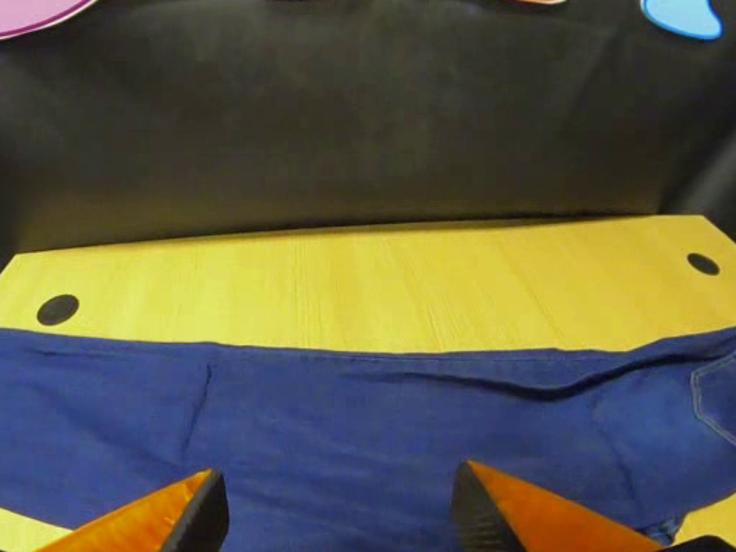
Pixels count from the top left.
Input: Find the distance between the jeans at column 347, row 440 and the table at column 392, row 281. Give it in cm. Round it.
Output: 21 cm
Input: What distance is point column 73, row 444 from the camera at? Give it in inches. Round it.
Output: 12 in
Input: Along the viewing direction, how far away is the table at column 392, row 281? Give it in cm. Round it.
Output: 48 cm
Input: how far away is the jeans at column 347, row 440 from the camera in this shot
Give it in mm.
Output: 311 mm
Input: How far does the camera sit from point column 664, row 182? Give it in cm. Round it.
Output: 57 cm
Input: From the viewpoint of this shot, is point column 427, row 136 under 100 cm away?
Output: Yes
